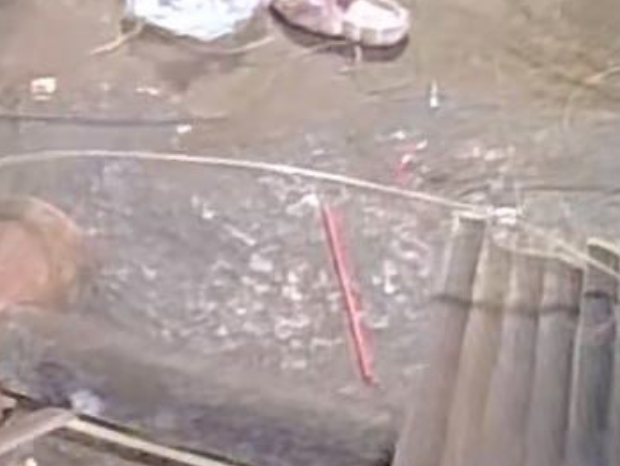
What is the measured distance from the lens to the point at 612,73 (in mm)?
1470

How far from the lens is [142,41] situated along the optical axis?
1.460m

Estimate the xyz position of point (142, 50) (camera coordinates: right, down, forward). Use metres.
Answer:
(-0.195, -0.212, 1.454)

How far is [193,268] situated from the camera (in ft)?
4.014

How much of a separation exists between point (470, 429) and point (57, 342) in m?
0.223

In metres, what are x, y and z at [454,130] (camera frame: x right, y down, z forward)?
(0.159, -0.113, 1.392)

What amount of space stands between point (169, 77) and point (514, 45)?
1.342ft

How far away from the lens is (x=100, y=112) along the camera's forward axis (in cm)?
138.1

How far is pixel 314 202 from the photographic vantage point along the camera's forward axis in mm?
1307

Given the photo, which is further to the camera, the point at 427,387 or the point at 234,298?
the point at 234,298

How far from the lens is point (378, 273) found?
4.069ft

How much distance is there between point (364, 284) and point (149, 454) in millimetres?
569

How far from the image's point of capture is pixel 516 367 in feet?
2.291

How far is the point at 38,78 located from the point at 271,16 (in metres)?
0.287

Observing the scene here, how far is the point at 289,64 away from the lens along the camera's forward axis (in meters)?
1.454

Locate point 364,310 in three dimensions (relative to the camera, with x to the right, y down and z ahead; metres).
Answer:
(0.050, 0.073, 1.204)

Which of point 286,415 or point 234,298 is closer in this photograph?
point 286,415

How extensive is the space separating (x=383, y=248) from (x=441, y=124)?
8.22 inches

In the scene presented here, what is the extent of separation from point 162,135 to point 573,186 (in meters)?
0.437

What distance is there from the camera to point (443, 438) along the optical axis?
655mm
